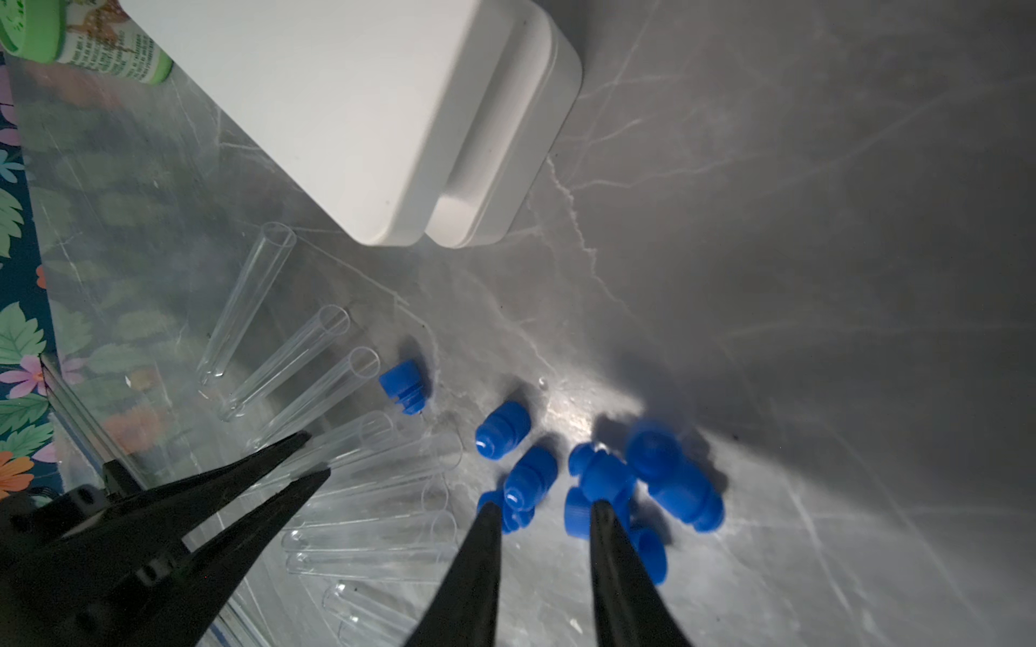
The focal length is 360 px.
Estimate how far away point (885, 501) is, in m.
0.10
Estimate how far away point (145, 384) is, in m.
0.32
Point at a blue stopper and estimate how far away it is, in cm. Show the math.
Pixel: (505, 427)
Edges: (479, 453), (524, 408)
Apparent size = √((524 - 479)² + (453 - 408)²) = 64 px
True size ≈ 2.2 cm
Depth = focal length × true size / apparent size = 360 × 2.2 / 64 = 12.4 cm
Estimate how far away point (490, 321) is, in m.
0.14
